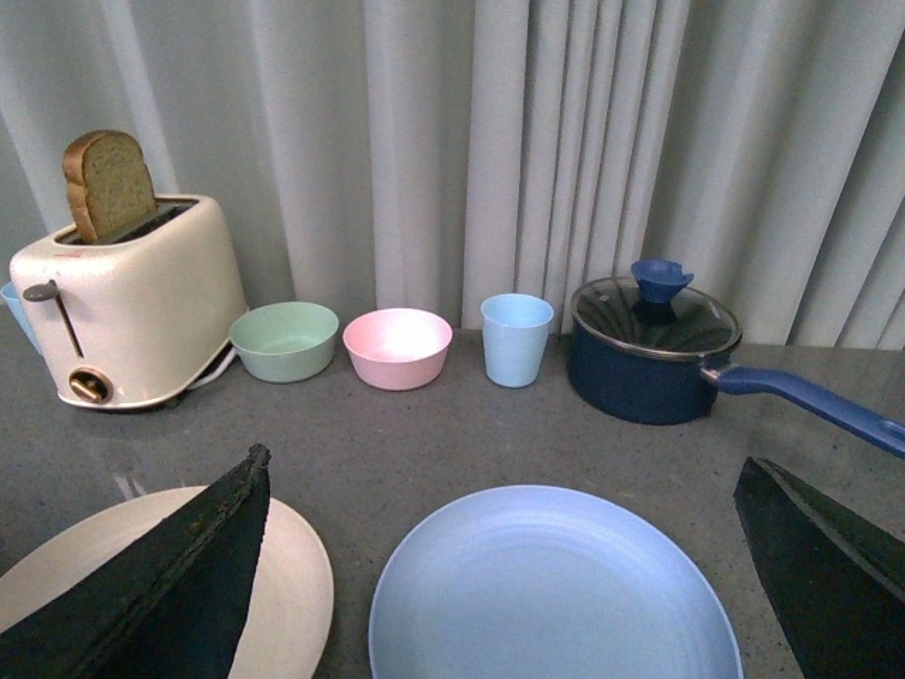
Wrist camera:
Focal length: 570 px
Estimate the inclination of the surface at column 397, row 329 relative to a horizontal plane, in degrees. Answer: About 48°.
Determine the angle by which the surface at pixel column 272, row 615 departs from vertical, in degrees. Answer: About 87°.
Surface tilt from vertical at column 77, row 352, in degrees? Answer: About 3°.
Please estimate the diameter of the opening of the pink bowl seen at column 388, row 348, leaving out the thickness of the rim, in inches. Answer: About 4 inches.
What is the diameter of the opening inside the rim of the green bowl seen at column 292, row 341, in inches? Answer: About 4 inches.
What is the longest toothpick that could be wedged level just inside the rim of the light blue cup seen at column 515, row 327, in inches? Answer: About 3 inches.
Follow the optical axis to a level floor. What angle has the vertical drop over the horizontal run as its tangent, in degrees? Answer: About 31°.
